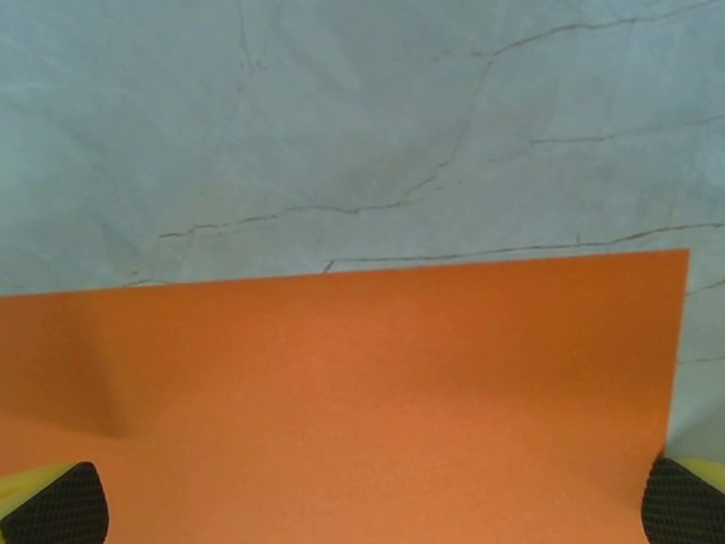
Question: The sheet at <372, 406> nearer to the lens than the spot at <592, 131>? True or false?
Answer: false

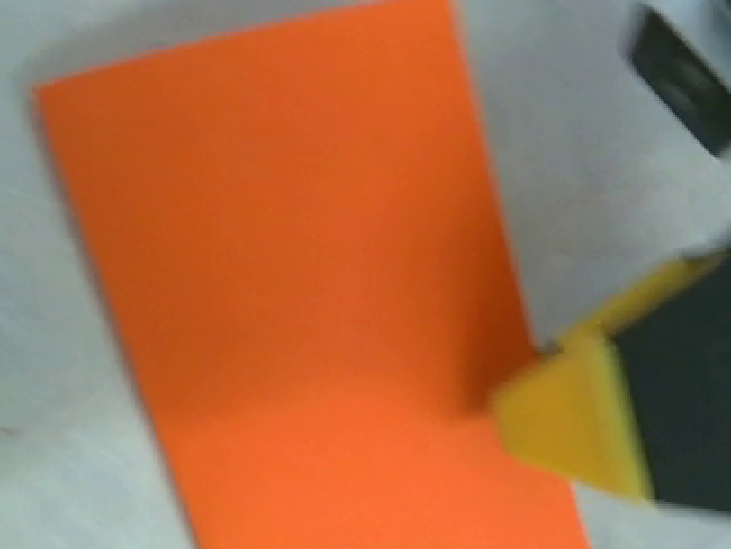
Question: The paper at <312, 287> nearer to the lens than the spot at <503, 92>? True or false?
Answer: true

